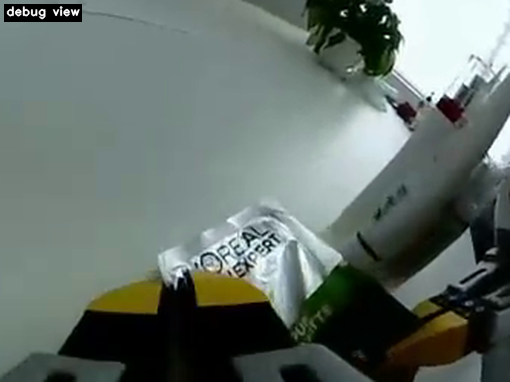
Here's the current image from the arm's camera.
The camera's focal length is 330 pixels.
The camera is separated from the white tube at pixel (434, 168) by 6.3 inches.
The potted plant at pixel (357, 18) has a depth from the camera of 32.5 inches.
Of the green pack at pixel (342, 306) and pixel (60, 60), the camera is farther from pixel (60, 60).
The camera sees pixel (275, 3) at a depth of 91.8 inches.
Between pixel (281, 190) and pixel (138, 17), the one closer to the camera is pixel (281, 190).
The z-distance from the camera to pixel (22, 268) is 3.7 inches.
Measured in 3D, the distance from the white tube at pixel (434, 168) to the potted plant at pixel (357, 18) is 33.4 inches.
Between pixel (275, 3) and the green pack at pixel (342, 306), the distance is 105.9 inches.
